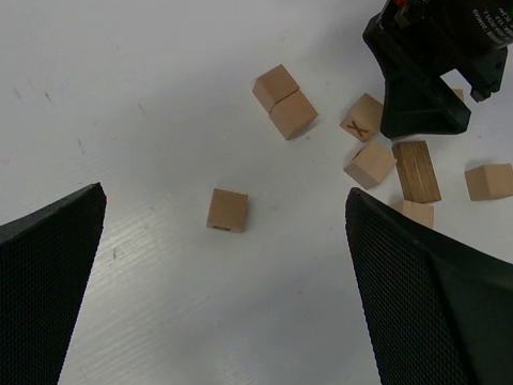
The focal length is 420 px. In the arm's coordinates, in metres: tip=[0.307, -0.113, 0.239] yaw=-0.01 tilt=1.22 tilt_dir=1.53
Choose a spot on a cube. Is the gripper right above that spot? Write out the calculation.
Cube: pixel (372, 164)
Spot straight below the gripper: (205, 249)
Error right in the picture ≈ 0.146 m
Error up in the picture ≈ 0.076 m
Picture right, in the arm's axes = (cos(yaw), sin(yaw)) = (cos(-0.01), sin(-0.01)) = (1.000, -0.010)
Picture up, in the arm's axes = (-sin(yaw), cos(yaw)) = (0.010, 1.000)
Move = error right * picture right + error up * picture up = 0.146 * (1.000, -0.010) + 0.076 * (0.010, 1.000) = (0.147, 0.075) m
Goal = tip + move = (0.307, -0.113) + (0.147, 0.075) = (0.454, -0.038) m
Length of the move = sqrt(0.147^2 + 0.075^2) = 0.165 m
Lined up (within 0.02 m)? 0.165 >= 0.02, so no
